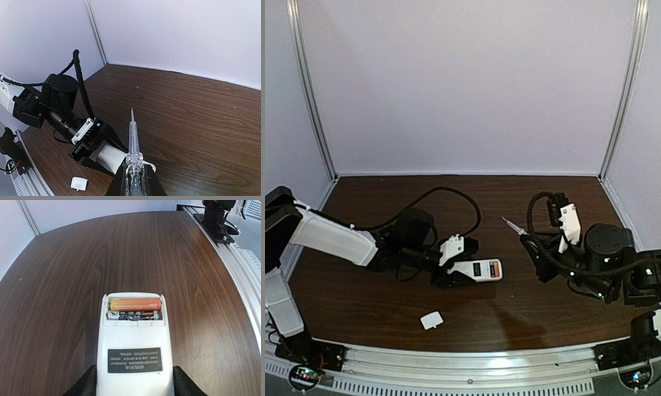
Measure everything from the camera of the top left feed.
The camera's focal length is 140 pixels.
Need depth of pixel column 193, row 32 from the camera. Report lengths in centimeters.
Answer: Roughly 51.2 cm from the viewpoint.
What's the depth to pixel column 154, row 159 in centimeters?
Answer: Pixel column 154, row 159 sits about 33.7 cm away.
Which has more distance from the camera: pixel column 178, row 64 or pixel column 19, row 159?
Answer: Pixel column 178, row 64 sits farther back.
which one is more distant pixel column 48, row 169 or pixel column 33, row 16
Answer: Pixel column 33, row 16 is further away.
How far into the scene is pixel column 163, row 109, counting from the camera in centimeters?
Answer: It's 47.9 cm away.
